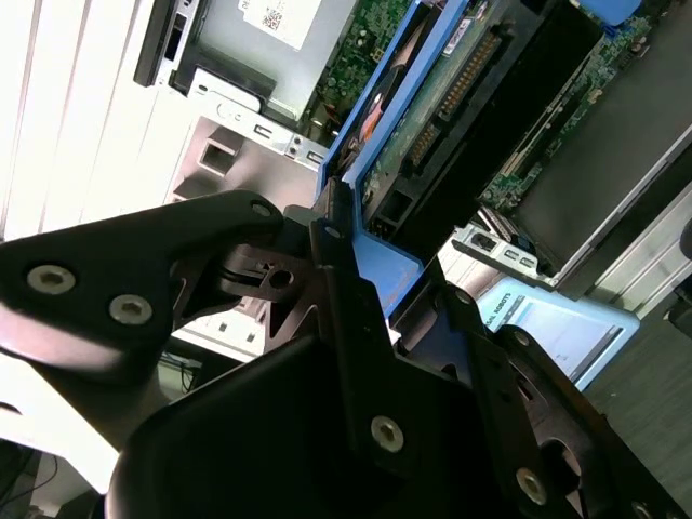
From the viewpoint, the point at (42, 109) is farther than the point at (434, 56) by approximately 29.4 centimeters.
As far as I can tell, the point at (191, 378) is 144.0 centimeters from the camera.
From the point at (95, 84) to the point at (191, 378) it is 120.7 centimeters.
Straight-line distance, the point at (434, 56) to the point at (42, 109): 45.4 centimeters.
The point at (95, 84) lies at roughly 41.8 centimeters from the camera.
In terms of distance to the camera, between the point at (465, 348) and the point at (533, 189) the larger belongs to the point at (533, 189).
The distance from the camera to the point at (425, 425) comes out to 7.7 centimeters.
